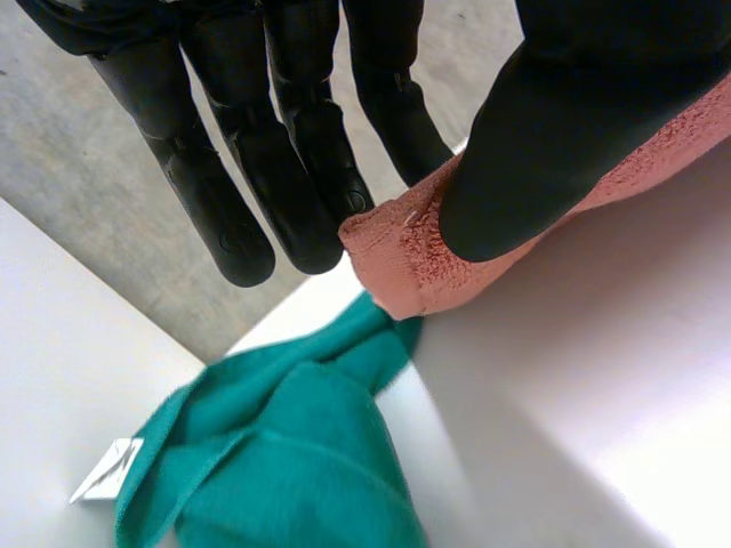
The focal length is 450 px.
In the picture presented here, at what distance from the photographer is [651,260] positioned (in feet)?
0.986

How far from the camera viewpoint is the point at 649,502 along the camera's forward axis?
0.664 feet

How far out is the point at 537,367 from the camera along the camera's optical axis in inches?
11.71

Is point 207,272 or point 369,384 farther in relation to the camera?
point 207,272

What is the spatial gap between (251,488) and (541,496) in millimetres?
184

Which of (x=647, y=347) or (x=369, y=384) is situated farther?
(x=369, y=384)

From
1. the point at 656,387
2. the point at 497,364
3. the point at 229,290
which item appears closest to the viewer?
the point at 656,387

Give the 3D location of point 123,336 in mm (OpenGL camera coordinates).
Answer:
(-320, -77, -587)

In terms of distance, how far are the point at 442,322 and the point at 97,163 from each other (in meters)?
0.525

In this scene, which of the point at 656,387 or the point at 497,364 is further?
the point at 497,364

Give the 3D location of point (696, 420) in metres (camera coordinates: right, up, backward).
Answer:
(0.159, -0.069, -0.215)

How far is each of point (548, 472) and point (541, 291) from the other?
0.146 meters

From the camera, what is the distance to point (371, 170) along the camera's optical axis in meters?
0.714

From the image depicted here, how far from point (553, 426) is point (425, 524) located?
9.6 cm

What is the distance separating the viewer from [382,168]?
717mm

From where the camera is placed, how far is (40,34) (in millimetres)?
556

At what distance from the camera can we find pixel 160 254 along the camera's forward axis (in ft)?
2.195

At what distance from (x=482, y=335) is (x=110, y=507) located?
328 millimetres

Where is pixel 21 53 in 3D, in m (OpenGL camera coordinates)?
(-0.430, 0.280, -0.554)

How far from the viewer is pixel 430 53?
26.86 inches

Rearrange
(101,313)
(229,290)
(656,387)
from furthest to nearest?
(229,290), (101,313), (656,387)

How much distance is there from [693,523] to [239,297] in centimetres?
63.7

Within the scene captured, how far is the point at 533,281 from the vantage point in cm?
36.1
